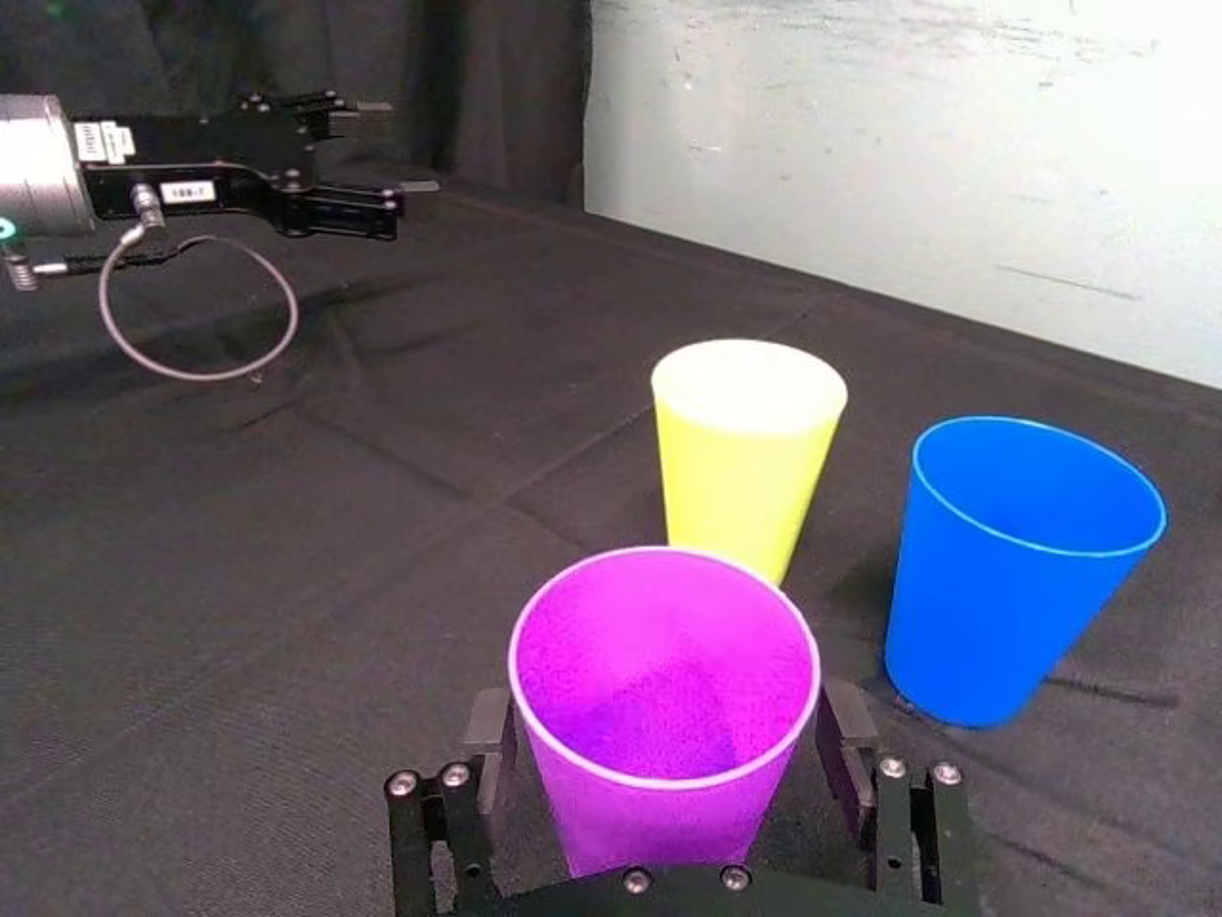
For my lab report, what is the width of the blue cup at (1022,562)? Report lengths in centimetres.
6 centimetres.
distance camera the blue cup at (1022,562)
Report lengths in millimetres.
183 millimetres.
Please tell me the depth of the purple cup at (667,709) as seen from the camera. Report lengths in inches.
8 inches.
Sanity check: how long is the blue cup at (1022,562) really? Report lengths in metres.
0.09 metres.
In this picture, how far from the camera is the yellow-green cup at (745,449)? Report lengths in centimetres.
22 centimetres.
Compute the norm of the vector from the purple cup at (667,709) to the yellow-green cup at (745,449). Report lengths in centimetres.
8 centimetres.
